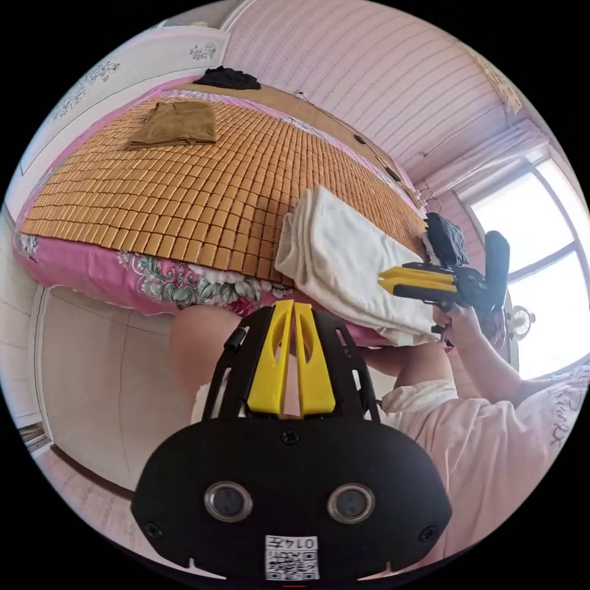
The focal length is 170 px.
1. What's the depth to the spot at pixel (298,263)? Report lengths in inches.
roughly 11.6 in
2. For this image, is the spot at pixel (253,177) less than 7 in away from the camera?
no
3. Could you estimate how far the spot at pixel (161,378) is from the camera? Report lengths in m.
roughly 0.554 m
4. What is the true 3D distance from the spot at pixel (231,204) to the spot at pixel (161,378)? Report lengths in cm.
roughly 73.1 cm
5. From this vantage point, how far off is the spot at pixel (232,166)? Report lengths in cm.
roughly 33.7 cm
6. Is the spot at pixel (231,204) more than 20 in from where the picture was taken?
no
